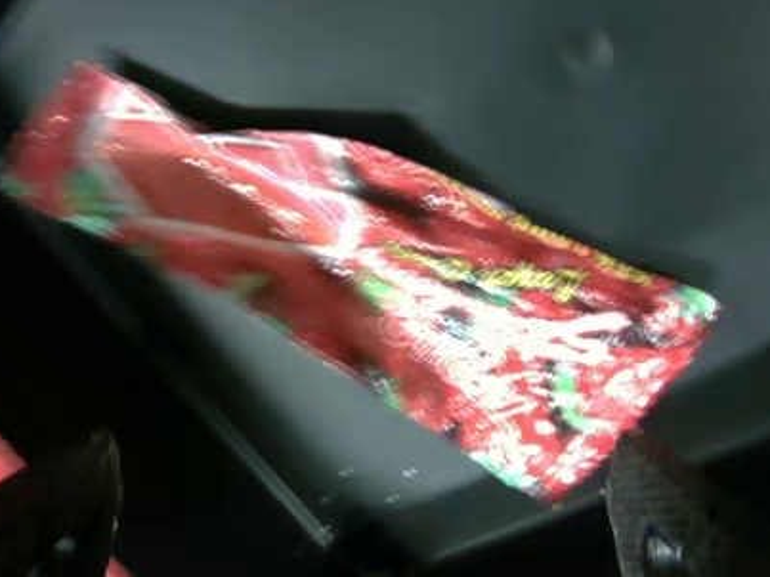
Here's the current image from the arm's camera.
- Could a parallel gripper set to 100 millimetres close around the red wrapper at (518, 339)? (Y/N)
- Y.
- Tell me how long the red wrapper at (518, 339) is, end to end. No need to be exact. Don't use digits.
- One hundred forty-three millimetres.
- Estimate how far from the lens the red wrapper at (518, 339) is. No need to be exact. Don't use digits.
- One hundred twenty-two millimetres.
